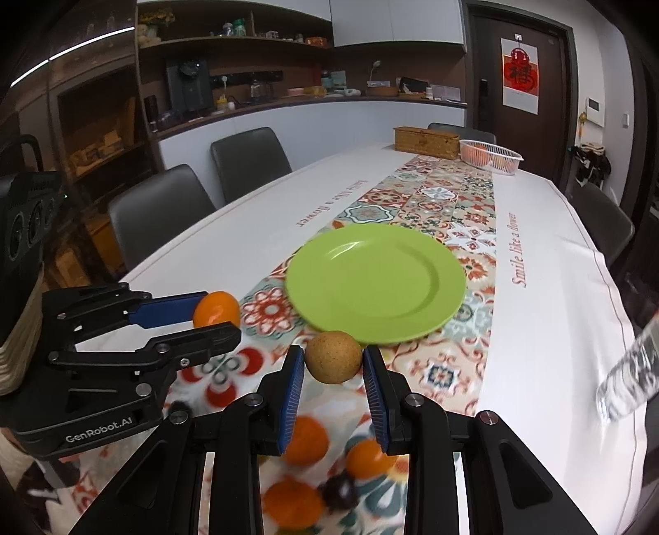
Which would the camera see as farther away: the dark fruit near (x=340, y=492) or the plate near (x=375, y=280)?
The plate.
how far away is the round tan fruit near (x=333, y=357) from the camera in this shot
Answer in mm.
108mm.
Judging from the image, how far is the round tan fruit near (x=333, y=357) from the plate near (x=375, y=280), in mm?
209mm.
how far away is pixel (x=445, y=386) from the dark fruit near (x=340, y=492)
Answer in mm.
128mm.
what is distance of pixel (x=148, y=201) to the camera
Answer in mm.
662mm.
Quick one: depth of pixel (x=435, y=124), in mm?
1002mm.
